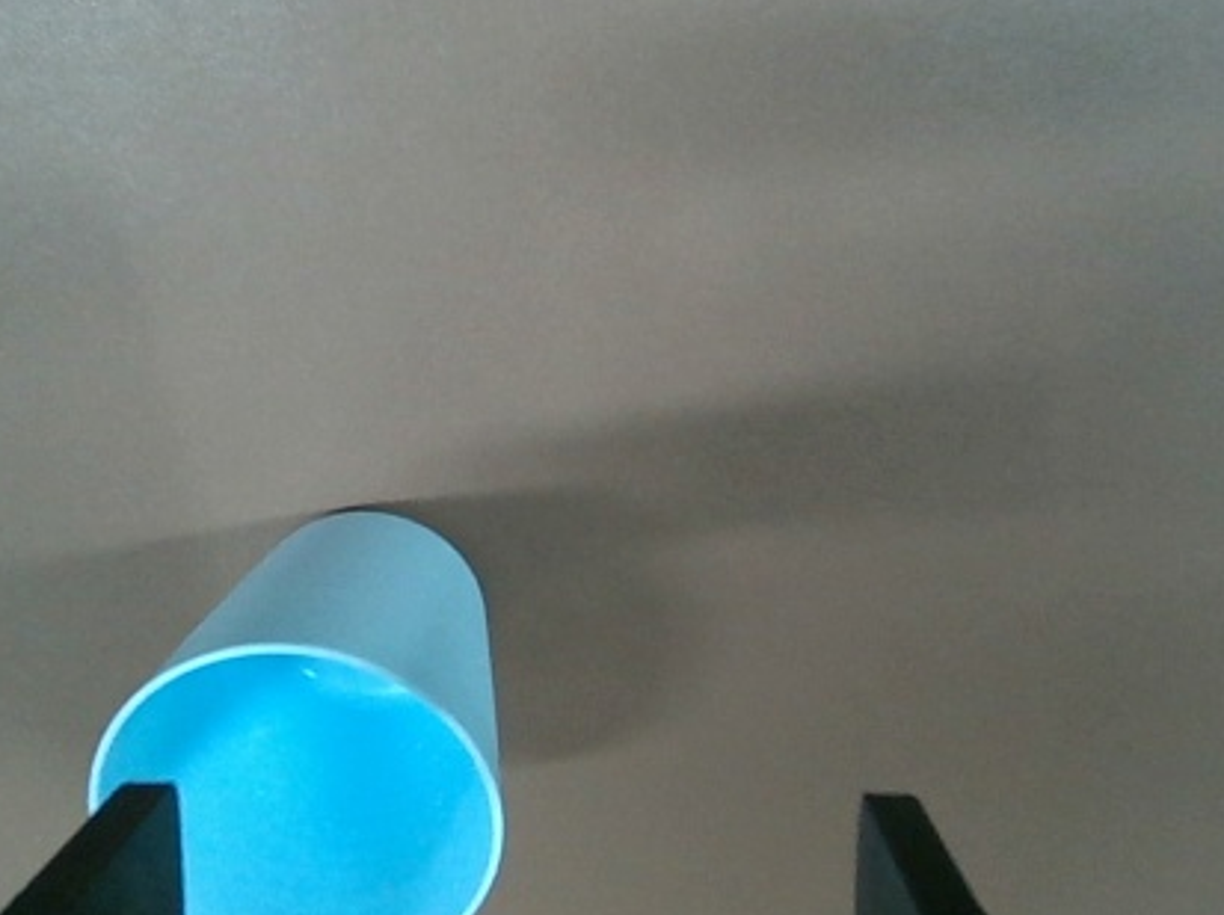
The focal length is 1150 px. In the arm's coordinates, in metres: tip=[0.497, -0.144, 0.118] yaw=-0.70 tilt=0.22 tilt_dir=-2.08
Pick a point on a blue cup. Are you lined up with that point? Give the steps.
Blue cup: at (300, 809)
Where the gripper would land: (529, 521)
Error right in the picture ≈ -0.054 m
Error up in the picture ≈ -0.054 m
Picture right, in the arm's axes = (cos(yaw), sin(yaw)) = (cos(-0.70), sin(-0.70)) = (0.765, -0.644)
Picture up, in the arm's axes = (-sin(yaw), cos(yaw)) = (0.644, 0.765)
Move = error right × picture right + error up × picture up = -0.054 × (0.765, -0.644) + (-0.054) × (0.644, 0.765) = (-0.076, -0.007) m
Goal = tip + move = (0.497, -0.144) + (-0.076, -0.007) = (0.421, -0.151) m
Length of the move = √((-0.076)² + (-0.007)²) = 0.076 m
Lined up (within 0.02 m)? 0.076 ≥ 0.02, so no
